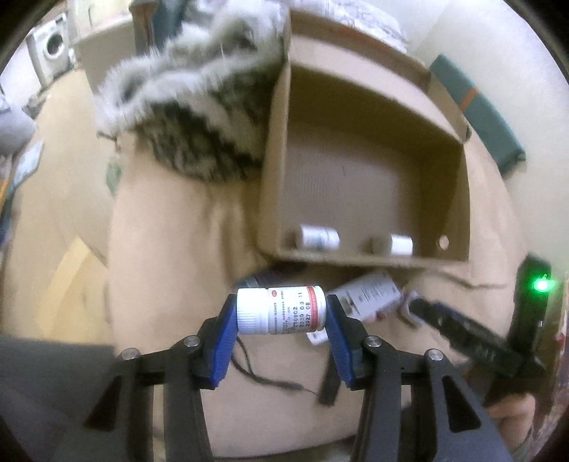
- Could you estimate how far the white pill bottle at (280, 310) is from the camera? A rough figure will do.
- 10cm
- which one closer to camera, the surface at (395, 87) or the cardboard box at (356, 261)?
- the cardboard box at (356, 261)
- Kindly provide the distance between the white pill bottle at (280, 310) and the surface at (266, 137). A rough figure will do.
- 22cm
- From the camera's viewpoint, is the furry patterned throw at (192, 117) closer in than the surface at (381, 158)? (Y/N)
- Y
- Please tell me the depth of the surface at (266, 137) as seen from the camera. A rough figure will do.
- 25cm
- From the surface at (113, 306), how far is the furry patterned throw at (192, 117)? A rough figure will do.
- 23cm
